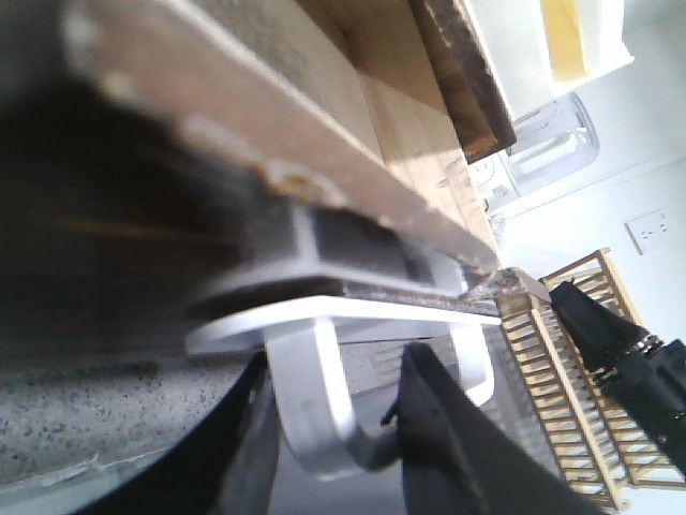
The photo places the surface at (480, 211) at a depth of 0.265 m.
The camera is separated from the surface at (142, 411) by 0.256 m.
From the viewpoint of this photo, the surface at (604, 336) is 0.396 m away.
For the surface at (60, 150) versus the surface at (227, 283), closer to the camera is the surface at (60, 150).
